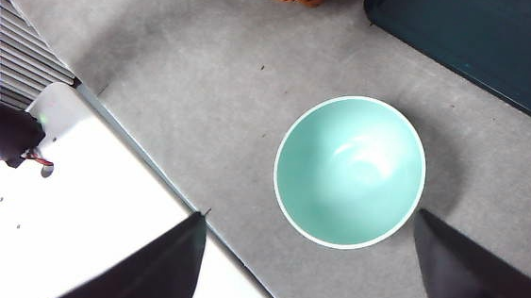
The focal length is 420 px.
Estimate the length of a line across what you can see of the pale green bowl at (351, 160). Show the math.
Real span ≈ 12.0 cm
Edges: (349, 97), (349, 248)
Apparent span = 248 − 97 = 151 px
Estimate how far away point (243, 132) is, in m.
0.434
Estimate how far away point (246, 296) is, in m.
0.374
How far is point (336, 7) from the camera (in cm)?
44.8
